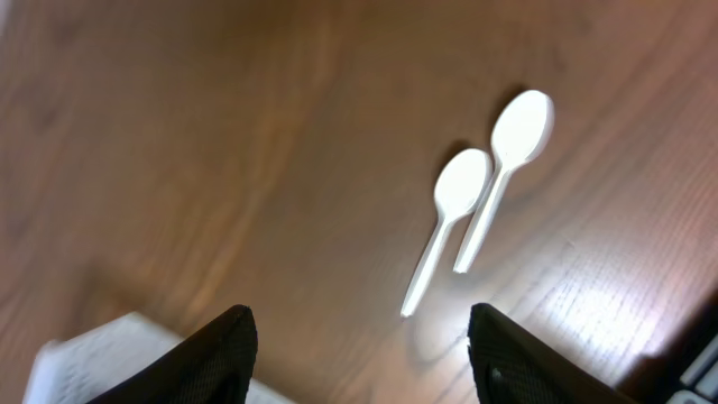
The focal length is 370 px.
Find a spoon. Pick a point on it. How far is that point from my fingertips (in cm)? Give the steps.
Where the fingertips would meet: at (354, 334), depth ≈ 9.5 cm
Spoon: at (524, 124), depth ≈ 31.0 cm
Forward = object depth - fingertip depth = 31.0 - 9.5 = 21.5 cm
Right of the fingertips ≈ 14.5 cm
Down from the fingertips ≈ -10.0 cm
Straight-line distance = sqrt(forward^2 + right^2 + down^2) = sqrt(21.5^2 + 14.5^2 + (-10.0)^2) = 27.8 cm
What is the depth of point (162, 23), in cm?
35.2
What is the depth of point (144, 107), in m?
0.367
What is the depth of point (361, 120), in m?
0.333
